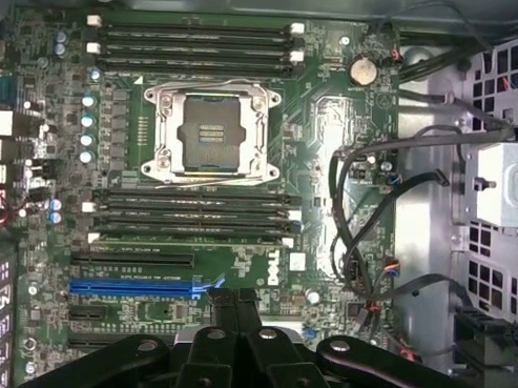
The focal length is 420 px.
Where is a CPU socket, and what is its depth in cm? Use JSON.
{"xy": [210, 124], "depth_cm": 31.4}
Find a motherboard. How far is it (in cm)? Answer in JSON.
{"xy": [162, 142], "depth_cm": 31.1}
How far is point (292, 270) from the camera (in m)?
0.316
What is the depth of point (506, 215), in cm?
23.7
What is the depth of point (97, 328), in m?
0.312
